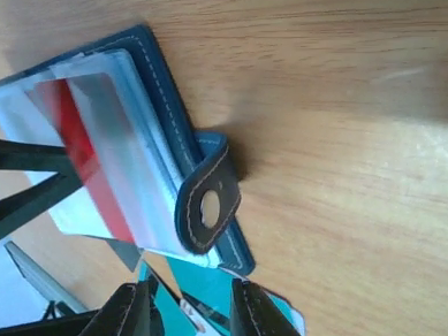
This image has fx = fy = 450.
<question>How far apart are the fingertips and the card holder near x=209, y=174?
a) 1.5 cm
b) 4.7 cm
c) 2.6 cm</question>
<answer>b) 4.7 cm</answer>
